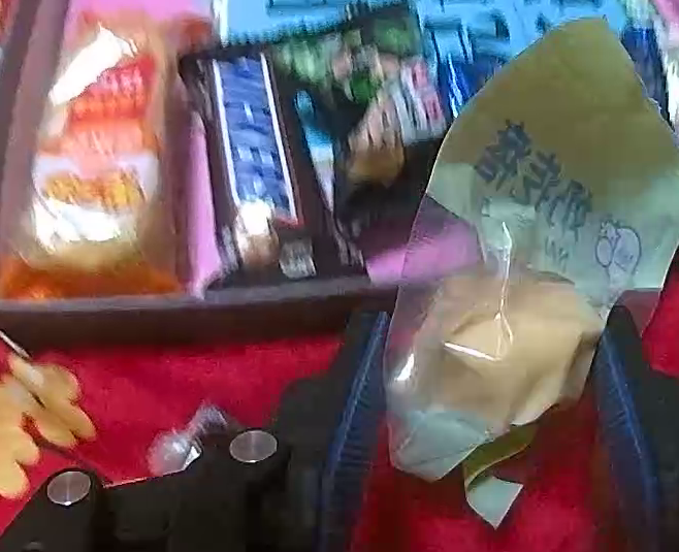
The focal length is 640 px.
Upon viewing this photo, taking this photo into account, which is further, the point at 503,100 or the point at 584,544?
the point at 584,544

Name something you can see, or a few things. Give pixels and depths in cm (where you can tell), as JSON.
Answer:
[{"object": "small wrapped sweet", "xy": [190, 444]}, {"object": "orange packet", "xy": [102, 155], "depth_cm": 15.2}, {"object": "dark green packet", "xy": [365, 93], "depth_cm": 16.2}]

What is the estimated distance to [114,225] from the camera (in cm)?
14.3

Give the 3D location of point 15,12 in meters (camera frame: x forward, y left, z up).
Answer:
(0.165, 0.103, 0.072)

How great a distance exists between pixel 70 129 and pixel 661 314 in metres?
0.168

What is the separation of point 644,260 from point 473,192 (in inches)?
1.76

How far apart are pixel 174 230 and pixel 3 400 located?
0.063m

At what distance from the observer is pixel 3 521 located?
0.132m

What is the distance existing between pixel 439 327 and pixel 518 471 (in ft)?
0.140

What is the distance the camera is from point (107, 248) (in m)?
0.143

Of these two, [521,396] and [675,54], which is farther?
[675,54]

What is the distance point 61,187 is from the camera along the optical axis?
0.146m

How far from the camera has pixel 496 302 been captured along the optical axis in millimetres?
110

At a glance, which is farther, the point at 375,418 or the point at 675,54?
the point at 675,54

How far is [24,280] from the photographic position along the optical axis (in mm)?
141

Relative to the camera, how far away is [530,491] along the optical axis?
0.151m

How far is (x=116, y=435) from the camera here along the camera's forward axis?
0.145m

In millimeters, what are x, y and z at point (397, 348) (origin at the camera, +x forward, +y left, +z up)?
(121, -11, -14)
